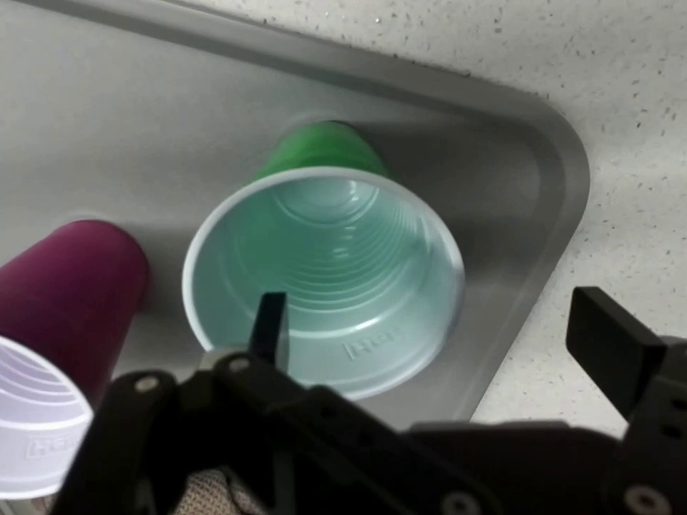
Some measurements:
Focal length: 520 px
**Question:** Tell me which of the point at (38, 109) and the purple cup near (64, 294) is more distant from the lens.
A) the point at (38, 109)
B) the purple cup near (64, 294)
**Answer:** A

**Question:** distance camera the point at (30, 63)
A) 29 mm
B) 60 mm
C) 121 mm
D) 246 mm
**Answer:** D

**Question:** How far is the point at (93, 375) from me, looking through this camera?
A) 75 mm
B) 148 mm
C) 208 mm
D) 105 mm
**Answer:** C

**Question:** Of the point at (109, 210) and the point at (494, 475), which is a longer way from the camera?
A) the point at (494, 475)
B) the point at (109, 210)
**Answer:** B

**Question:** Judge whether the point at (30, 478) lies more than 150 mm away from the camera.
A) Yes
B) No
**Answer:** A

**Question:** Estimate the distance between the camera and the point at (498, 177).
A) 132 mm
B) 280 mm
**Answer:** B

